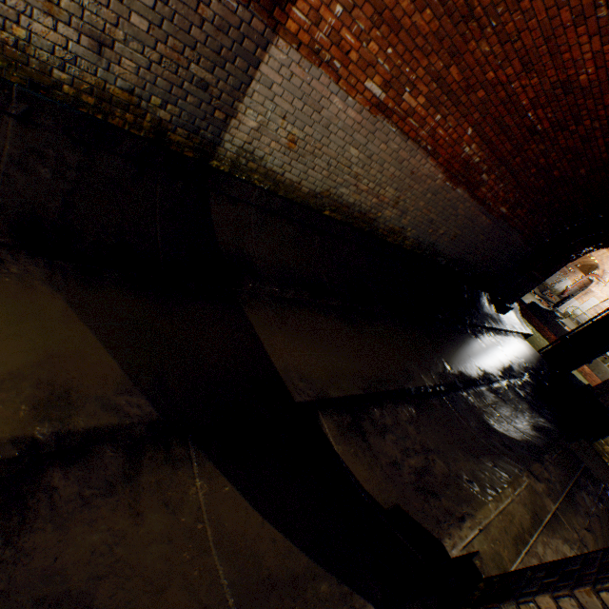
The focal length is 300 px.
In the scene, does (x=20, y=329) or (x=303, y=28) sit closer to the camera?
(x=20, y=329)

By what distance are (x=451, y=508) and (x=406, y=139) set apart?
15.7 ft

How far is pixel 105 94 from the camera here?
3016 mm

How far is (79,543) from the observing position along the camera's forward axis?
57.1 inches

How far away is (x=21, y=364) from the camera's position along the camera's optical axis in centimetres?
194

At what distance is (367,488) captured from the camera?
8.26ft

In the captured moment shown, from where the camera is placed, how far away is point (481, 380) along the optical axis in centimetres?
610

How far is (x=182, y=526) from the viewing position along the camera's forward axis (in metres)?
1.70

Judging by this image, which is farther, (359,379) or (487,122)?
(487,122)

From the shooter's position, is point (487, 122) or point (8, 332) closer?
point (8, 332)

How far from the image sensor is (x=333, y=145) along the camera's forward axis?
14.2 ft

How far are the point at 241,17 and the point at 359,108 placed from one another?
5.72 feet

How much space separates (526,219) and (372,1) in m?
6.95

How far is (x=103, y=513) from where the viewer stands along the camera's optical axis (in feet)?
5.18

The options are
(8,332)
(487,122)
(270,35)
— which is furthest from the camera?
(487,122)

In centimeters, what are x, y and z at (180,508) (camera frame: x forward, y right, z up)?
(176, -72, -118)

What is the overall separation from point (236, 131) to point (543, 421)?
7062mm

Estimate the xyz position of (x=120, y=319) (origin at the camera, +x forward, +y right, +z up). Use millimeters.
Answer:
(2549, -1541, -123)

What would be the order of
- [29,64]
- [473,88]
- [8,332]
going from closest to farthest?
1. [8,332]
2. [29,64]
3. [473,88]

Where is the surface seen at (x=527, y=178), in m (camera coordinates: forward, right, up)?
(6.43, 4.71, 2.66)

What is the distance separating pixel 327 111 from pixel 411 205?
2698 millimetres

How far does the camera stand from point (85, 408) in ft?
6.48

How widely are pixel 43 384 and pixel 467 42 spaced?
5.52 m
